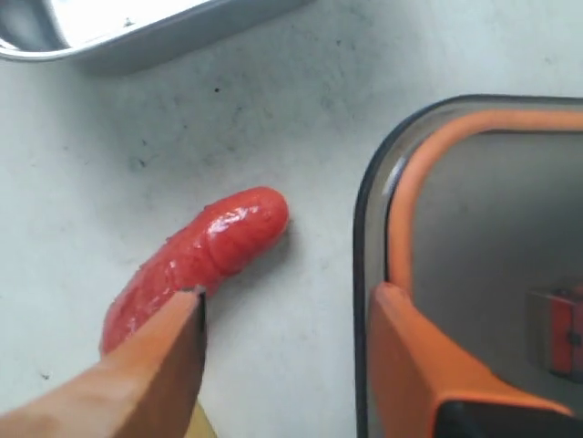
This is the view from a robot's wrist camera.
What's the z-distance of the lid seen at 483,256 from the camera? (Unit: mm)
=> 187
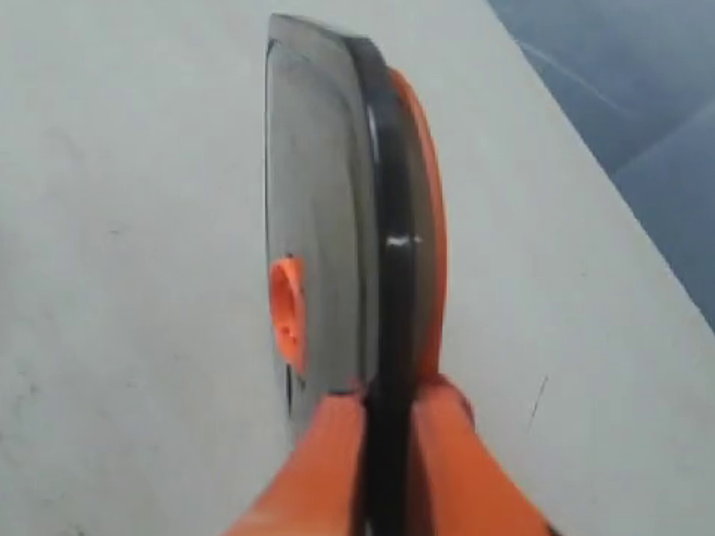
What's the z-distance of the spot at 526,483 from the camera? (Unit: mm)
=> 364
